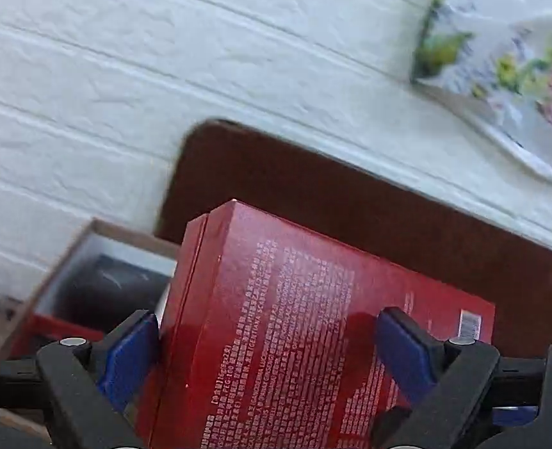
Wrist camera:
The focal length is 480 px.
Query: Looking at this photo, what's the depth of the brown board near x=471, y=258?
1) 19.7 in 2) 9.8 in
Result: 1
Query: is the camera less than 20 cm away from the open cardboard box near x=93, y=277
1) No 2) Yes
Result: 1
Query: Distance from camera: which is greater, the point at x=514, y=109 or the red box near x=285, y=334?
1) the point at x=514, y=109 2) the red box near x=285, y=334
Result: 1
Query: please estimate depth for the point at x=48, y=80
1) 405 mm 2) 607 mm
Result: 1
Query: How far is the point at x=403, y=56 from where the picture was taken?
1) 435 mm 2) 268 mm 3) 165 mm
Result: 1
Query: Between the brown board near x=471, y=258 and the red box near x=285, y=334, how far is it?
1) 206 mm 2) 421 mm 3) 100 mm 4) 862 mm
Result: 2
